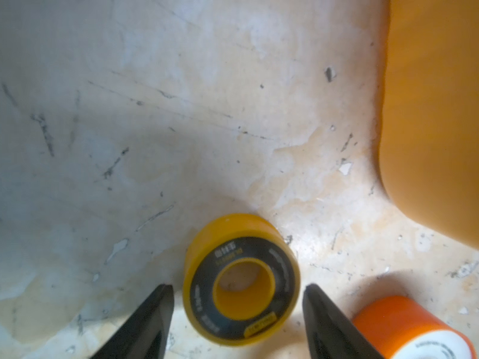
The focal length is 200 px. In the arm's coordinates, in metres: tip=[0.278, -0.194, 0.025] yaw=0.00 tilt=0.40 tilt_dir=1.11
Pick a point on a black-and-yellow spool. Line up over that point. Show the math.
Black-and-yellow spool: pixel (240, 279)
Where the gripper would land: (238, 279)
Error right in the picture ≈ 0.001 m
Error up in the picture ≈ 0.000 m
Picture right, in the arm's axes = (cos(yaw), sin(yaw)) = (cos(0.00), sin(0.00)) = (1.000, 0.000)
Picture up, in the arm's axes = (-sin(yaw), cos(yaw)) = (0.000, 1.000)
Move = error right × picture right + error up × picture up = 0.001 × (1.000, 0.000) + 0.000 × (0.000, 1.000) = (0.001, 0.000) m
New position = tip + move = (0.278, -0.194) + (0.001, 0.000) = (0.279, -0.194) m
Length of the move = √(0.001² + 0.000²) = 0.001 m
Lined up before moving (within 0.02 m)? 0.001 < 0.02, so yes
